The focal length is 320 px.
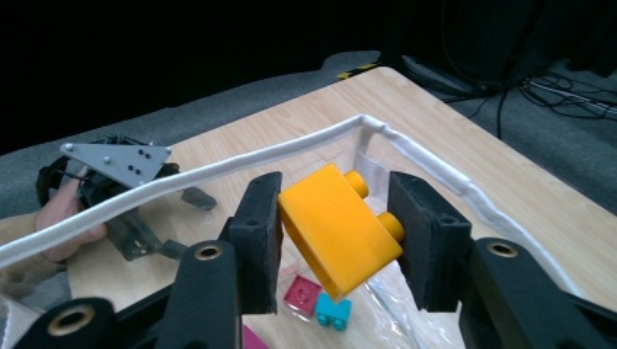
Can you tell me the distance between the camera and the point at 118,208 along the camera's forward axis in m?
0.170

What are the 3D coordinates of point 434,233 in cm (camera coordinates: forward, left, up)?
(7.1, -2.9, -1.3)

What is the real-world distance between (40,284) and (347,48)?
1622 millimetres

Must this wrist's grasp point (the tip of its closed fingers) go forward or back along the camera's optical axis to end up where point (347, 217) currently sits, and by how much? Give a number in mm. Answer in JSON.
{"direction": "back", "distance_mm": 23}

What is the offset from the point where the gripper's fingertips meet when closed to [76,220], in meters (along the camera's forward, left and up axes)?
(0.050, 0.128, -0.017)

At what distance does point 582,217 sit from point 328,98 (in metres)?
0.403

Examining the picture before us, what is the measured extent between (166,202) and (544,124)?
5.623 ft

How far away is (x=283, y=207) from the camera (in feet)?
0.304

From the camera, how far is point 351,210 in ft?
0.298

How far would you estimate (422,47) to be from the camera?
167.6 cm

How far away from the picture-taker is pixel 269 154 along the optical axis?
185 mm

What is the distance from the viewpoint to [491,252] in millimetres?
65

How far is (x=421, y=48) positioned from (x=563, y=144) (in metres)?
0.814

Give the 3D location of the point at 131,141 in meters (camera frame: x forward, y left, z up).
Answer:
(0.307, 0.172, 0.032)

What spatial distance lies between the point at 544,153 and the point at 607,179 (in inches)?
9.05

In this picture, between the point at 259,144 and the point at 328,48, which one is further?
the point at 328,48

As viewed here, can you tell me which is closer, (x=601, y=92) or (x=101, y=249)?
(x=101, y=249)

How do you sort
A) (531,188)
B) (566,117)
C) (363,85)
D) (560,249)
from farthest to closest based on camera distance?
(566,117), (363,85), (531,188), (560,249)

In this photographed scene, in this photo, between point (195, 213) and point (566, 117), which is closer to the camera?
point (195, 213)

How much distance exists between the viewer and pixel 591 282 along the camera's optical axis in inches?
13.39

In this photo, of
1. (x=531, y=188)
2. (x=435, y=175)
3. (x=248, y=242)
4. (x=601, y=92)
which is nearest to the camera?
(x=248, y=242)

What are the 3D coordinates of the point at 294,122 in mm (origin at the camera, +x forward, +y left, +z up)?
(523, 22, 85)

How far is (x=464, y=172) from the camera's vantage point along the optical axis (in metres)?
0.447

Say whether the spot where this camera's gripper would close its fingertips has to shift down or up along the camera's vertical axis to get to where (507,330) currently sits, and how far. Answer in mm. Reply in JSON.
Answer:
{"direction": "down", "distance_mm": 19}

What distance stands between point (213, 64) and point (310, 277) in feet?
3.881

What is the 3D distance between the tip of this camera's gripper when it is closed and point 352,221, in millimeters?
25

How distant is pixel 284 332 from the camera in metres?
0.313
